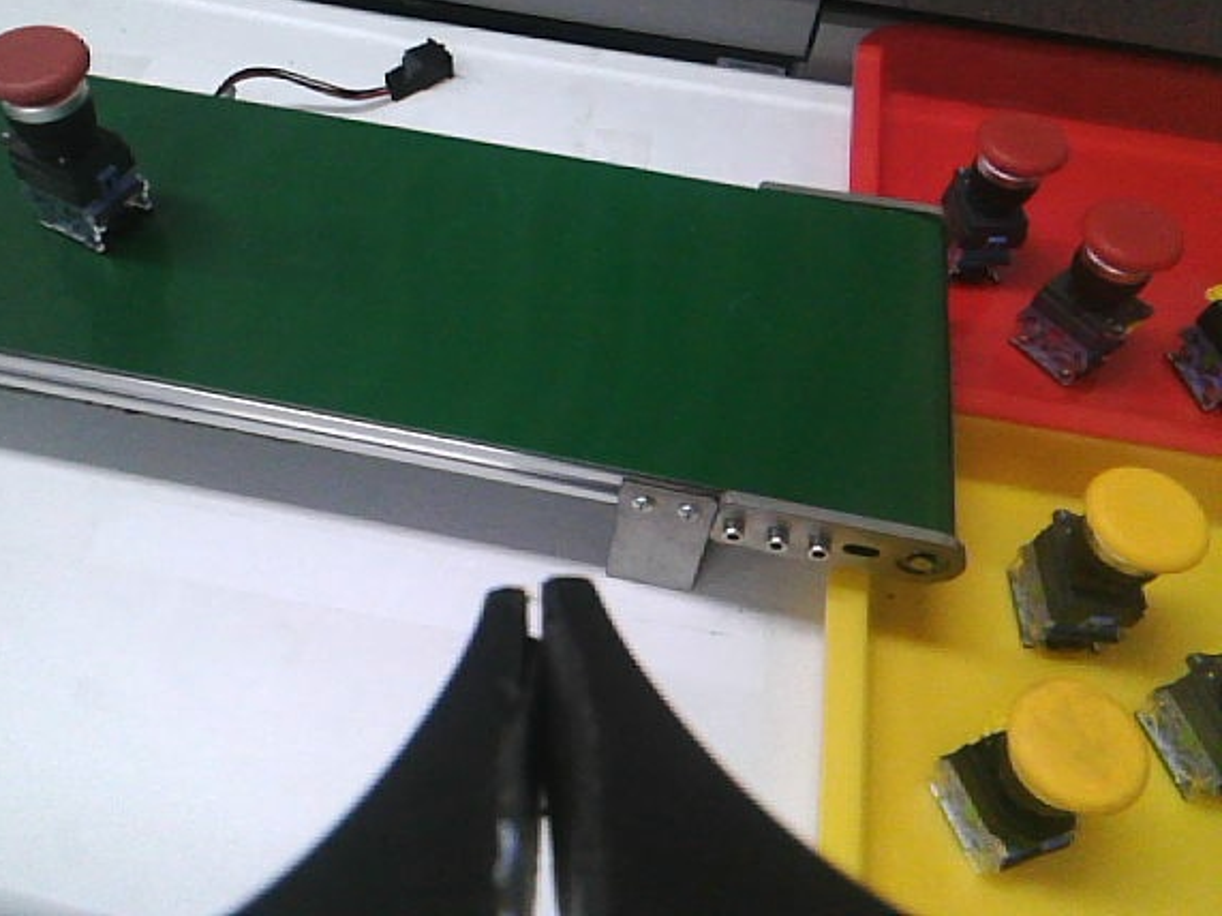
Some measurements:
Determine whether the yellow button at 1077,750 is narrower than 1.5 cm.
No
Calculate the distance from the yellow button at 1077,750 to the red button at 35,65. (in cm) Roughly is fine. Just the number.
38
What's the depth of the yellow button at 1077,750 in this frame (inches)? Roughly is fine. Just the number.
12
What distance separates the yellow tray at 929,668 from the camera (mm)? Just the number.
388
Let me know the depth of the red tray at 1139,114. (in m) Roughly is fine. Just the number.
0.56
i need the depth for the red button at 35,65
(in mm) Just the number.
350
